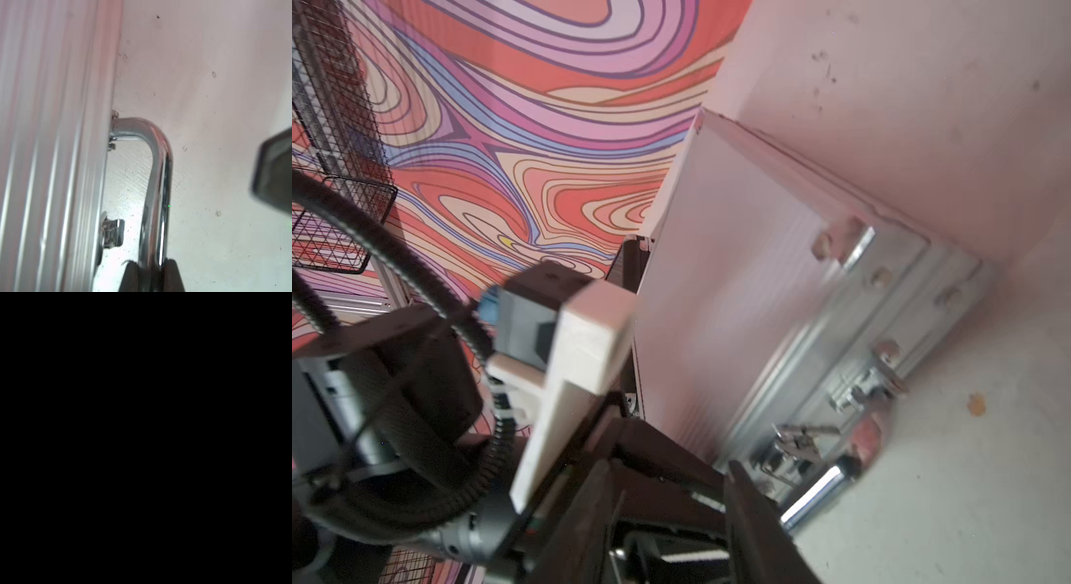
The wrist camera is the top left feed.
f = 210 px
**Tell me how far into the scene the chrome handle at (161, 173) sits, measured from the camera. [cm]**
About 8.2 cm

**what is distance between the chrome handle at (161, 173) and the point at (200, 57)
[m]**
About 0.151 m

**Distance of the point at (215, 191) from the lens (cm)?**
About 19.9 cm

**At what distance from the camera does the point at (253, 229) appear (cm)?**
About 22.9 cm

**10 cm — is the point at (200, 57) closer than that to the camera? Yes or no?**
No

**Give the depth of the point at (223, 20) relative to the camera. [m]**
About 0.219 m

